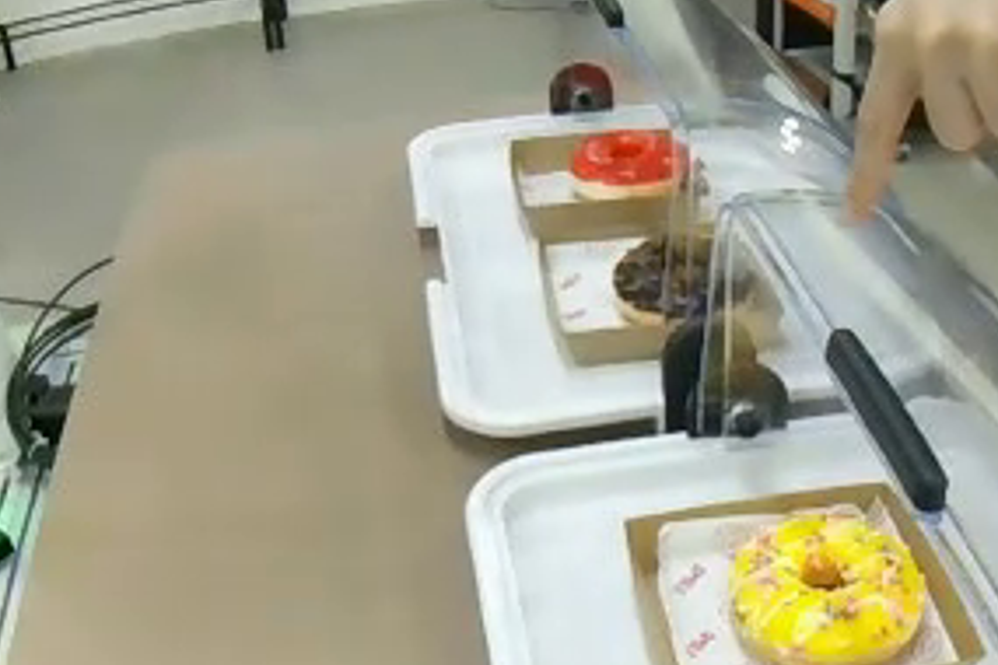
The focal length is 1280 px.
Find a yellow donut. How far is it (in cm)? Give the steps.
Location: (831, 589)
Opposite edges: (733, 593), (922, 593)
Apparent size = 922 - 733 = 189 px
Physical size ~ 9.0 cm
Depth = focal length * physical size / apparent size = 1280 * 9.0 / 189 = 61.0 cm
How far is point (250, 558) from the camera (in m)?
0.682
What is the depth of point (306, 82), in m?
3.443
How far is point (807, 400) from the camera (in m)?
0.727
